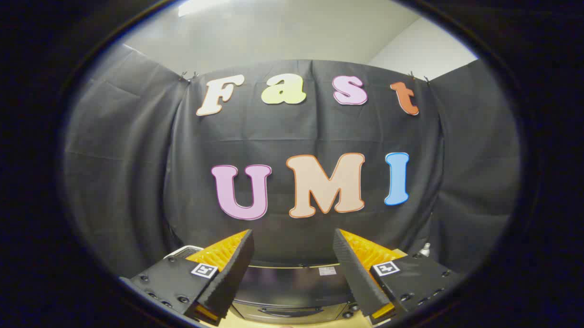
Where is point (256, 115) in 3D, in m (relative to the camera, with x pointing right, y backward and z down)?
(-0.171, -0.707, -0.268)

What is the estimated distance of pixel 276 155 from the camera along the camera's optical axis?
0.684 m

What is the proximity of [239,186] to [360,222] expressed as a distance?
0.609m

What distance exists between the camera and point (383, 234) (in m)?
0.651

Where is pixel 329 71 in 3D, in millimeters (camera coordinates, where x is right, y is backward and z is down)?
(208, -728, -607)

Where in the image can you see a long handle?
(286, 310)

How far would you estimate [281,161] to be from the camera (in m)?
0.681

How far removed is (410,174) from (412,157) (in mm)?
116

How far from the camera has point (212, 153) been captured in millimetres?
694

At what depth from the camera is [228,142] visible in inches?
27.44

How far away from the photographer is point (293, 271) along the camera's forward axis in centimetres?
52.5

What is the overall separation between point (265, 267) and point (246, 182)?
47.5cm

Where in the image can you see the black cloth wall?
(130, 182)

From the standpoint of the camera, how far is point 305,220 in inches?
25.93

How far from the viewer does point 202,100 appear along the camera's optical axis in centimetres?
72.3

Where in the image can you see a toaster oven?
[292,290]

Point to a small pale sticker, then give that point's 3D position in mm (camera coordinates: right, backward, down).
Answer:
(327,271), at (150, -511, 530)

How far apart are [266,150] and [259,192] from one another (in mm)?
213
